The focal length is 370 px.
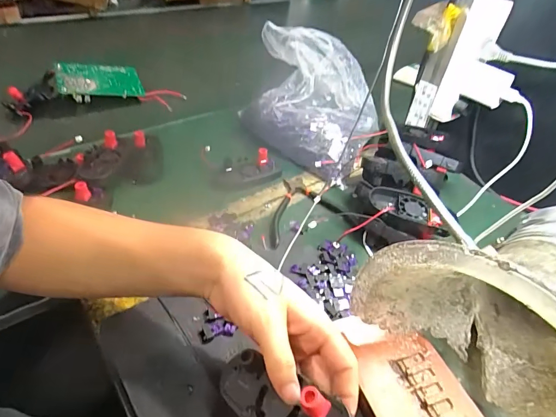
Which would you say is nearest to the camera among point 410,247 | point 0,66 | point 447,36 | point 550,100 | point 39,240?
point 410,247

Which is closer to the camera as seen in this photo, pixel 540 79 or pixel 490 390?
pixel 490 390

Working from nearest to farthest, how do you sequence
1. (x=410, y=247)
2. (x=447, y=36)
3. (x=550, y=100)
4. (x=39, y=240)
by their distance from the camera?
1. (x=410, y=247)
2. (x=39, y=240)
3. (x=550, y=100)
4. (x=447, y=36)

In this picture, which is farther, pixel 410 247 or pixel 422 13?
pixel 422 13

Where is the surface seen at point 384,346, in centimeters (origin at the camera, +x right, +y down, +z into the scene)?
(10.6, 13.7, 36.5)

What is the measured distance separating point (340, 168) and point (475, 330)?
293 mm

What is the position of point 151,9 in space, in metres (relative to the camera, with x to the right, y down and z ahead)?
(-0.466, -0.734, 1.349)

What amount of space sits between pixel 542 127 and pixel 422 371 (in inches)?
14.43

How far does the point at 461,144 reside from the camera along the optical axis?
574 millimetres

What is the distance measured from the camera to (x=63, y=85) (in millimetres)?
696

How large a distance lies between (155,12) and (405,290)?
1.40 metres

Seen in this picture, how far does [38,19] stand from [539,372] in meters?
1.50

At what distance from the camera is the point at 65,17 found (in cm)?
119.5

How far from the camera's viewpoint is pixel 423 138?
0.59 m

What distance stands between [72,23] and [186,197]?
3.437 ft

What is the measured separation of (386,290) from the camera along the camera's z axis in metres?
0.34

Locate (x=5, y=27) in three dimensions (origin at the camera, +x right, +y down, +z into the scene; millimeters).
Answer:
(-801, -534, 1079)

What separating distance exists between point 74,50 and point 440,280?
1.39 m

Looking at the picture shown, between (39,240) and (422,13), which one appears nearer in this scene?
(39,240)

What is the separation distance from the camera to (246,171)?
58.3 cm

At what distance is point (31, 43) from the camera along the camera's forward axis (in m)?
1.12

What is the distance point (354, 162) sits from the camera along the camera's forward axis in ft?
1.85

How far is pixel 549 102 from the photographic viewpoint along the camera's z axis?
0.47 metres
